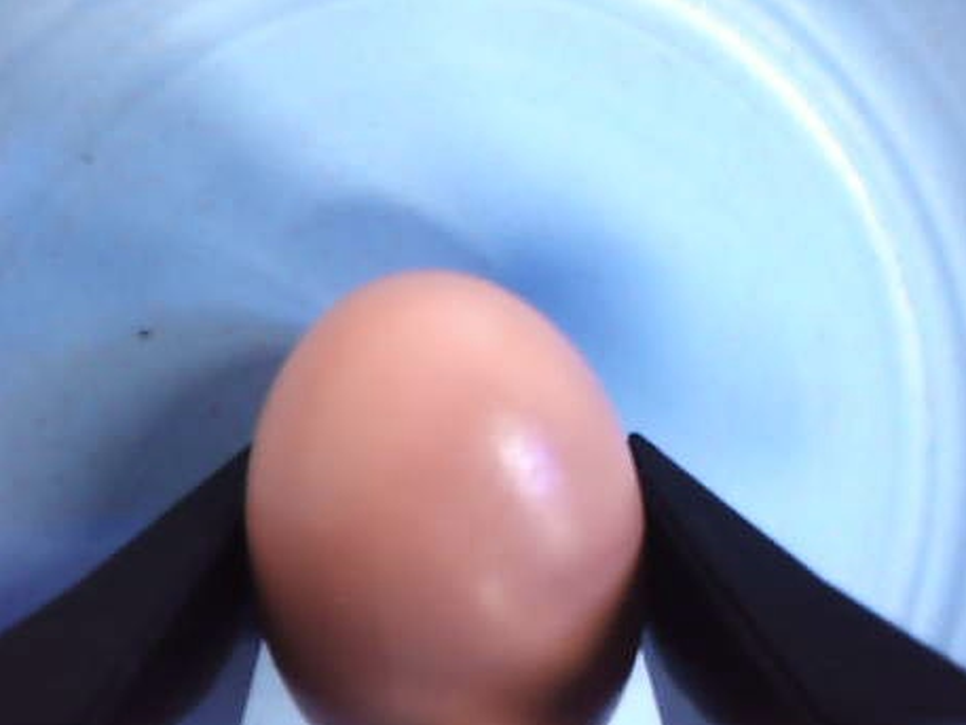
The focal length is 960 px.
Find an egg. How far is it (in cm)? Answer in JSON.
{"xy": [447, 506], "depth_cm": 8.7}
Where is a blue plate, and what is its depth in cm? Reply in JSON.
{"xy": [231, 26], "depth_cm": 14.1}
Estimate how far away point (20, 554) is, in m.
0.126
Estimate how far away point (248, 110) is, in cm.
14.0
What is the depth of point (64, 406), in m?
0.130
